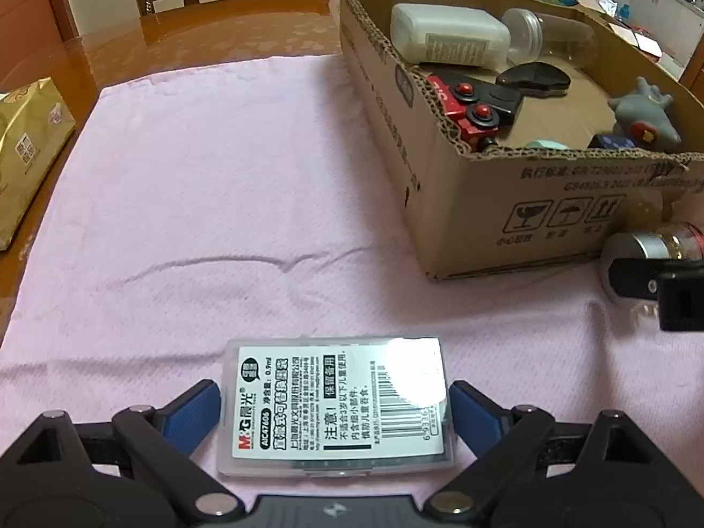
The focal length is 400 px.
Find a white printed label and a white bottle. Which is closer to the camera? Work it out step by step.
White printed label: pixel (307, 401), depth ≈ 13.9 cm
White bottle: pixel (456, 35), depth ≈ 24.5 cm
Depths: 13.9 < 24.5
Answer: white printed label
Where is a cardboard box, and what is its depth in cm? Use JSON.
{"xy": [507, 207], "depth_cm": 14.2}
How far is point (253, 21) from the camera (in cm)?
36.7
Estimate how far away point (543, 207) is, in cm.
14.6
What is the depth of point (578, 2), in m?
2.055
